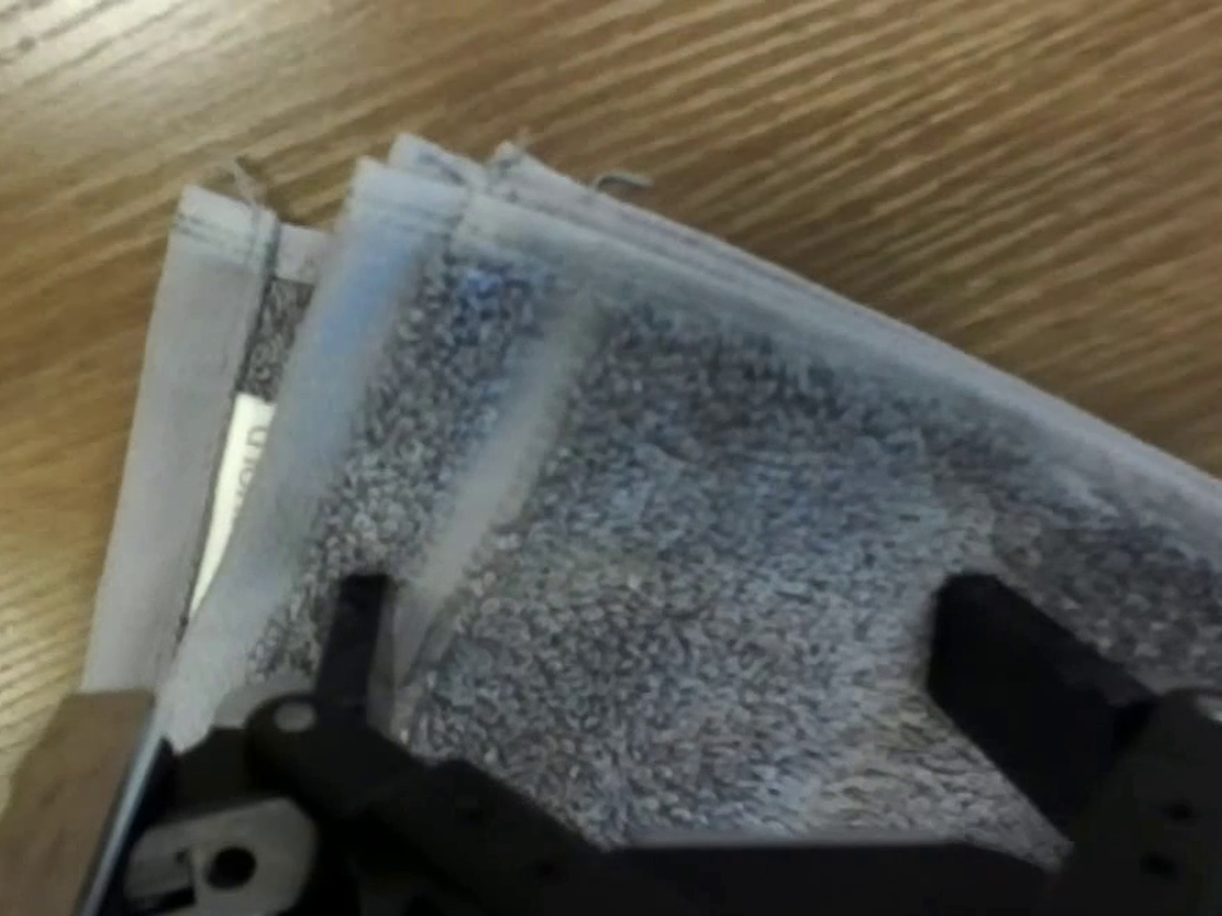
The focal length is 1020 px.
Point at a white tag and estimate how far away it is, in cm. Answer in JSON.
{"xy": [251, 417], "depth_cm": 15.8}
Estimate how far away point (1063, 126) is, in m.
0.14
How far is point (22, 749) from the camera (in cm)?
18.6
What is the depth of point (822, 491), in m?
0.16
